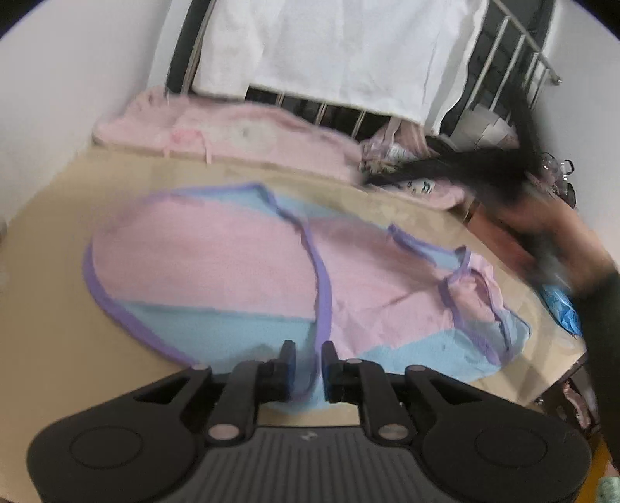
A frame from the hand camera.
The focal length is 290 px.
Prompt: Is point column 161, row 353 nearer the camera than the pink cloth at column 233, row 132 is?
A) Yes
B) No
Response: A

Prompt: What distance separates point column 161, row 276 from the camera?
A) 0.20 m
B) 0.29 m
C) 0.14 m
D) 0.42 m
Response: A

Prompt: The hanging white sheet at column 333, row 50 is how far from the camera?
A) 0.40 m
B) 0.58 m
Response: B

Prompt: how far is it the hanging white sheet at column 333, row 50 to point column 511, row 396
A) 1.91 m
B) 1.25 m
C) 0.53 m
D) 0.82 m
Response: D

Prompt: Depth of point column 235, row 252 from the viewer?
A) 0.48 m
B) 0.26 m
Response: B

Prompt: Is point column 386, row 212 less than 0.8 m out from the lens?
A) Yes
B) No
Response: A

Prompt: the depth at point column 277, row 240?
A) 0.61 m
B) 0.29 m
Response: B

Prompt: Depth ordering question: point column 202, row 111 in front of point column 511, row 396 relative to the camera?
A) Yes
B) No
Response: B

